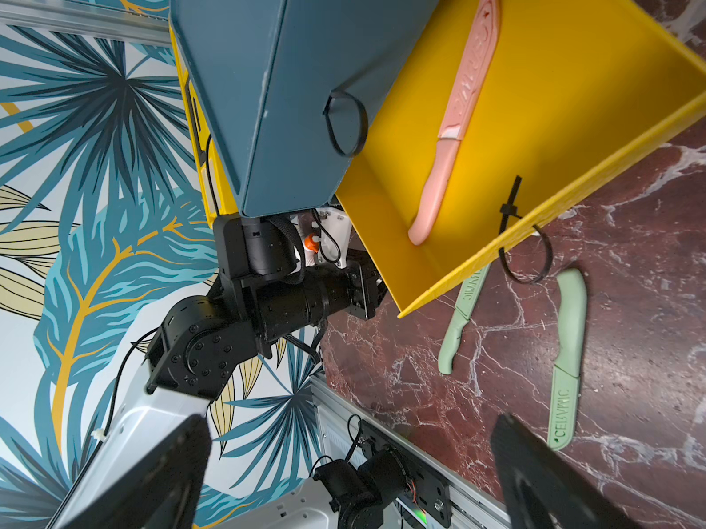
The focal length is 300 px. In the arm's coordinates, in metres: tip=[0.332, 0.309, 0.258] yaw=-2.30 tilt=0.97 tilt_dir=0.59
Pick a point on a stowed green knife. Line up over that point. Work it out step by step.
Stowed green knife: pixel (572, 287)
Going straight down, the gripper lands at: (609, 279)
Offset right in the image ≈ -0.019 m
Offset up in the image ≈ -0.010 m
Image right, in the arm's axes = (cos(yaw), sin(yaw)) = (cos(-2.30), sin(-2.30)) = (-0.666, -0.746)
Image up, in the arm's axes = (-sin(yaw), cos(yaw)) = (0.746, -0.666)
Move = offset right × image right + offset up × image up = -0.019 × (-0.666, -0.746) + (-0.010) × (0.746, -0.666) = (0.005, 0.021) m
Target = tip + move = (0.332, 0.309) + (0.005, 0.021) = (0.337, 0.330) m
Length of the move = √(0.005² + 0.021²) = 0.022 m
Lined up already (within 0.02 m)? 0.022 ≥ 0.02, so no
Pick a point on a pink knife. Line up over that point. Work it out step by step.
Pink knife: pixel (480, 45)
Going straight down, the gripper lands at: (609, 279)
Offset right in the image ≈ -0.066 m
Offset up in the image ≈ 0.147 m
Image right, in the arm's axes = (cos(yaw), sin(yaw)) = (cos(-2.30), sin(-2.30)) = (-0.666, -0.746)
Image up, in the arm's axes = (-sin(yaw), cos(yaw)) = (0.746, -0.666)
Move = offset right × image right + offset up × image up = -0.066 × (-0.666, -0.746) + 0.147 × (0.746, -0.666) = (0.154, -0.049) m
Target = tip + move = (0.332, 0.309) + (0.154, -0.049) = (0.486, 0.260) m
Length of the move = √(0.154² + (-0.049)²) = 0.162 m
Lined up already (within 0.02 m)? 0.162 ≥ 0.02, so no
